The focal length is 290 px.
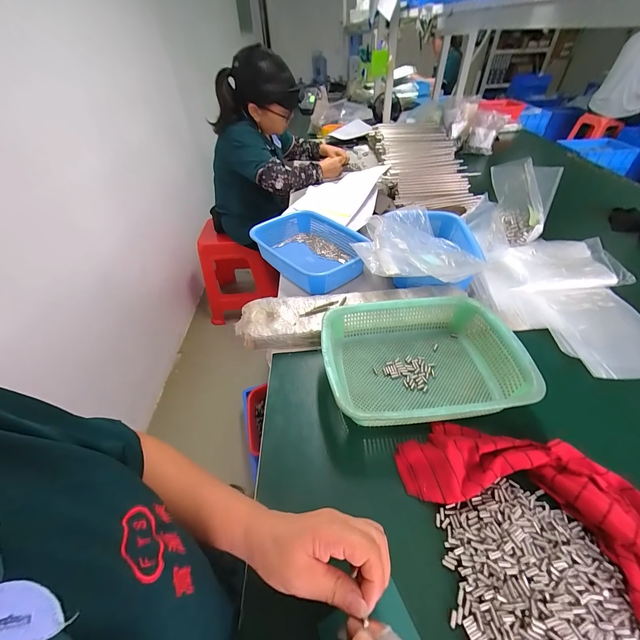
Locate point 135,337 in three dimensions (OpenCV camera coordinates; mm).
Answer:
(-970, 91, 1538)

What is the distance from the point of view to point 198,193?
53.72 inches

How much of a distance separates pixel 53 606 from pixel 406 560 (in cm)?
33.7

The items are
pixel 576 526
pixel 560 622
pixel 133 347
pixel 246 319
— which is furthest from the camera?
pixel 133 347

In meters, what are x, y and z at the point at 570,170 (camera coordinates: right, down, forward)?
(1.029, -0.615, 1.205)

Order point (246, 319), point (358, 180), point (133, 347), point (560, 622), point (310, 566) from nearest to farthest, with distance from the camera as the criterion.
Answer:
point (310, 566), point (560, 622), point (246, 319), point (358, 180), point (133, 347)

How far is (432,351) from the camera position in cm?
53.0

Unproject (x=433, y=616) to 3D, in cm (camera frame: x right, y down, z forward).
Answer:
(11.7, 30.3, 30.0)

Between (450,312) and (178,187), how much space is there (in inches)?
51.26

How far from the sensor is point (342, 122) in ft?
5.407

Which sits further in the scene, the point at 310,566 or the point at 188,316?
the point at 188,316

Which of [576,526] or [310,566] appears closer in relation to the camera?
[310,566]

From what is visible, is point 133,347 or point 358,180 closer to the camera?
point 358,180

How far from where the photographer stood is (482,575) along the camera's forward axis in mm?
312

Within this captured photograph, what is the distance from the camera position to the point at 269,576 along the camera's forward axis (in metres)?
0.250

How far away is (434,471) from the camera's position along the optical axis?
37.8cm

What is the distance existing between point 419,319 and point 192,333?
134.0 centimetres

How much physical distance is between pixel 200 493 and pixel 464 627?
0.297 metres

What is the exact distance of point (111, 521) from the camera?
0.195 m

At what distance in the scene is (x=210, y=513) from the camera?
0.299 metres

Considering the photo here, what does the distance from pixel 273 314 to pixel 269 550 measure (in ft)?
1.206

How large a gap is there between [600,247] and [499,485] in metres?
0.653

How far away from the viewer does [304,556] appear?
25.0 centimetres
